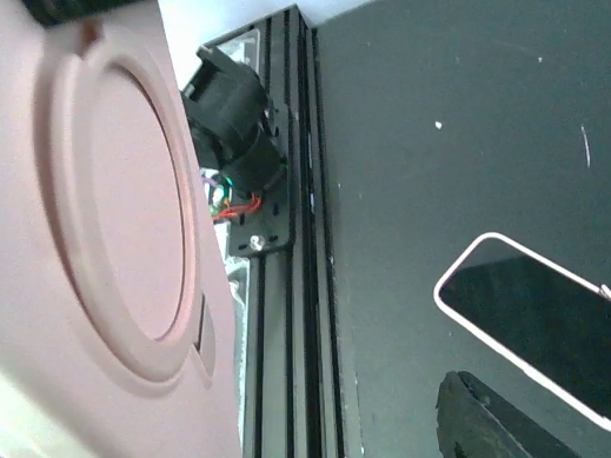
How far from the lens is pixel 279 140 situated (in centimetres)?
52.0

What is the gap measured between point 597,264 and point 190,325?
1.108 ft

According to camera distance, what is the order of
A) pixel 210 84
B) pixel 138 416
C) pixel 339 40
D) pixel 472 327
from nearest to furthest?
pixel 138 416 → pixel 472 327 → pixel 210 84 → pixel 339 40

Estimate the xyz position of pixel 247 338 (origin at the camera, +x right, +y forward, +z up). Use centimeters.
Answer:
(-5.4, 42.6, -10.2)

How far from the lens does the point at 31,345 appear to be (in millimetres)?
45

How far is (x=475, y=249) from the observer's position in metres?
0.369

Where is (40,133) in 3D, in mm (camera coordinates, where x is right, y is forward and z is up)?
(-29, 51, 11)

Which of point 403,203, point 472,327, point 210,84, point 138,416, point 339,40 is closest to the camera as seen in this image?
point 138,416

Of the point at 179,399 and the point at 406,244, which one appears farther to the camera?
the point at 406,244

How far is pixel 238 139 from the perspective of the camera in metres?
0.407

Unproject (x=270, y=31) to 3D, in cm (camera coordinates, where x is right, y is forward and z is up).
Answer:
(-5.2, 67.5, 28.9)

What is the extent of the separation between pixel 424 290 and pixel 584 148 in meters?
0.177

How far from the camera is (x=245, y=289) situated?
456 mm

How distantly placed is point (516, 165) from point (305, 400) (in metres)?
0.268

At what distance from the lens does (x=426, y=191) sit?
425 mm

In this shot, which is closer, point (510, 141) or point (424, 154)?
point (510, 141)

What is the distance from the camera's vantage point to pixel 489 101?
44.5 cm

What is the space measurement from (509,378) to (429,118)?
263 millimetres

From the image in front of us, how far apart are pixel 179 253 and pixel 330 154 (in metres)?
0.424

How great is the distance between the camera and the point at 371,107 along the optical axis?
509mm

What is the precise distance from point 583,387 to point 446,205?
178mm

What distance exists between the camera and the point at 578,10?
45.5 centimetres

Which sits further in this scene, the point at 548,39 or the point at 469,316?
the point at 548,39
